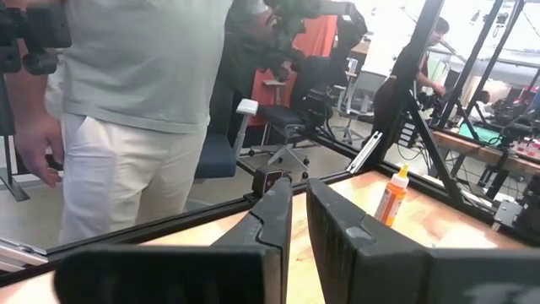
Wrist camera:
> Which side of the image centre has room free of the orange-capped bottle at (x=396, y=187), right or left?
left
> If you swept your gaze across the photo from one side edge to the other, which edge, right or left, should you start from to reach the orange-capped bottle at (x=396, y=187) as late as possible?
left
